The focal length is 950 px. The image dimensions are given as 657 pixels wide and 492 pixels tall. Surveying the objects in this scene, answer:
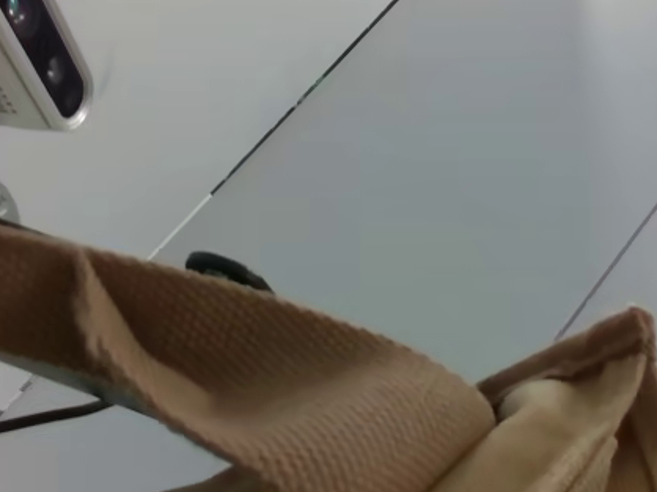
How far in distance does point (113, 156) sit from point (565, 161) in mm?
402

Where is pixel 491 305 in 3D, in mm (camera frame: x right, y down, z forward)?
(131, 48, 757)

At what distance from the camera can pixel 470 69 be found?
945mm

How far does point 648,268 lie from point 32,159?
51.3 centimetres

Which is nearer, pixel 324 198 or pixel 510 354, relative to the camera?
pixel 510 354

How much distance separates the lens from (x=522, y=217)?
2.637 feet

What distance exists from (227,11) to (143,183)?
0.179 m

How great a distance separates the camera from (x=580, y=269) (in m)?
0.749

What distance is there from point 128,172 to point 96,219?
52 mm

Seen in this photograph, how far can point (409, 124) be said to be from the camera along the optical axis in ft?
3.035

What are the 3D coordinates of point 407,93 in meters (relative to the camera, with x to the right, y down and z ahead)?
(0.080, -0.153, 0.955)

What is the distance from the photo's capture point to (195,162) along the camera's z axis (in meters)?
0.937

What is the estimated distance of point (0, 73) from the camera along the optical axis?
0.370 meters

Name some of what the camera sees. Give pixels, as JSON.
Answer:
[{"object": "strap", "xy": [250, 400]}]

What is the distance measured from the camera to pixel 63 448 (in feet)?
2.677

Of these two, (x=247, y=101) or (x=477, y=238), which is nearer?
(x=477, y=238)

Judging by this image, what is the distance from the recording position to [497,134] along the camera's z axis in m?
0.877
